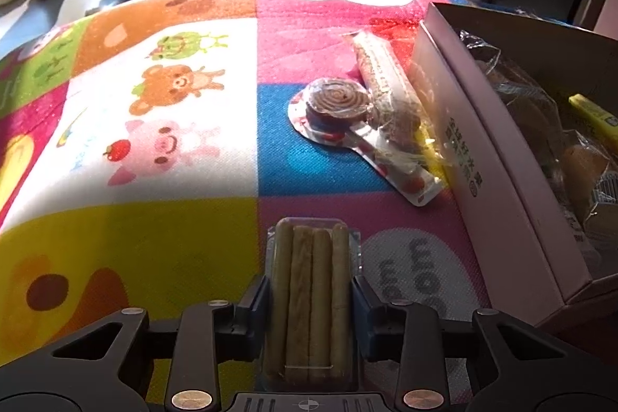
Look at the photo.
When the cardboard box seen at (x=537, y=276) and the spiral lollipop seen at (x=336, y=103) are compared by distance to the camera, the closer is the cardboard box.
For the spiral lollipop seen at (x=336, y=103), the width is 4.2cm.
